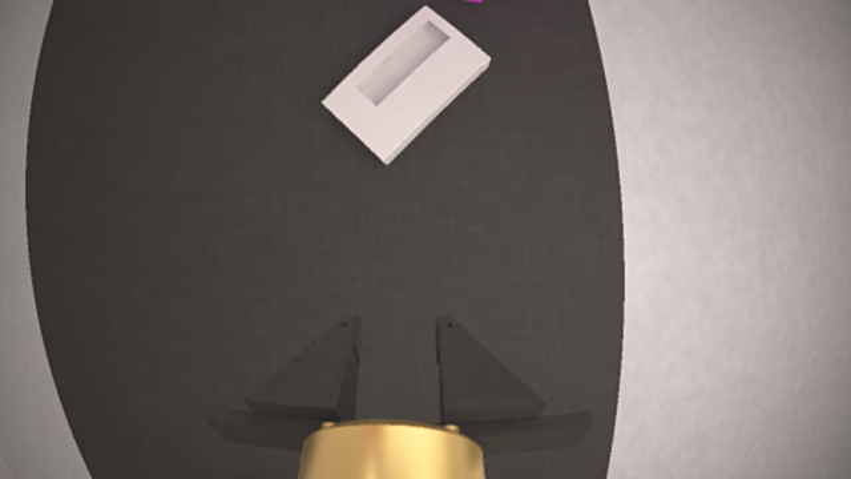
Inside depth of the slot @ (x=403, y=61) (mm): 11
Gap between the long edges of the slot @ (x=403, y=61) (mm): 26
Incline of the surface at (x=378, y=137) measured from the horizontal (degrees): 0
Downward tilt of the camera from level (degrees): 85
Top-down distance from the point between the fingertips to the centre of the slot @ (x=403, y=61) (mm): 173
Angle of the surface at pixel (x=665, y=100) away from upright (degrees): 90
